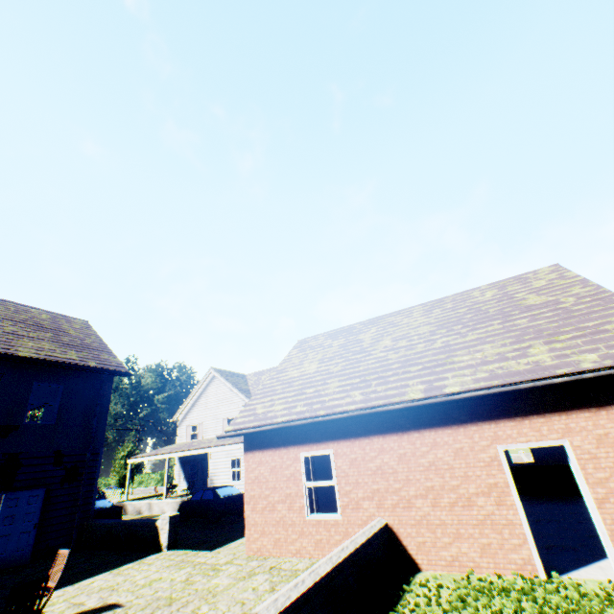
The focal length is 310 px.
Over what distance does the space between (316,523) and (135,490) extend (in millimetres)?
74758

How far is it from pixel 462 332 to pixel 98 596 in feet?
37.4

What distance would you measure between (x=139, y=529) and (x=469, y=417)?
11639mm

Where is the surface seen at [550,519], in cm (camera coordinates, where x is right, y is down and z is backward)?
(719, 628, -907)

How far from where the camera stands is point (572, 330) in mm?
7352

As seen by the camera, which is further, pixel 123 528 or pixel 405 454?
pixel 123 528

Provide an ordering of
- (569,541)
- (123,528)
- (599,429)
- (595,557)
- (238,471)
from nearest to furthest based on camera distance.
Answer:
(599,429) → (595,557) → (569,541) → (123,528) → (238,471)

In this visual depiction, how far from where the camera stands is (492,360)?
7566mm

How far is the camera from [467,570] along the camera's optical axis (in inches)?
237

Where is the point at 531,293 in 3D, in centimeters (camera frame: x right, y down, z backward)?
(737, -46, -1010)

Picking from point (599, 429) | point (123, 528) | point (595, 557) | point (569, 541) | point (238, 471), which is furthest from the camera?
point (238, 471)

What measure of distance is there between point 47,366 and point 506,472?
1627 cm

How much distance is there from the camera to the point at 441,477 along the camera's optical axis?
22.6ft

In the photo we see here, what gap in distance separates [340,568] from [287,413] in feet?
15.1

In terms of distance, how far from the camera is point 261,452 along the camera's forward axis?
30.8 ft

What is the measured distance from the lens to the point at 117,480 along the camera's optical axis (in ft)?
125

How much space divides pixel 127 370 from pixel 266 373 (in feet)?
63.8

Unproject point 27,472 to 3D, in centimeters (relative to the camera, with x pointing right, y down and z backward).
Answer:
(-1035, 613, -1137)

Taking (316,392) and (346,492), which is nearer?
(346,492)

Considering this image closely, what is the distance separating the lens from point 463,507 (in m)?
6.52

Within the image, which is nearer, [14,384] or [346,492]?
[346,492]

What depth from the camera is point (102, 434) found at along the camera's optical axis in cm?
1387

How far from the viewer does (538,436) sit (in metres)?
6.27
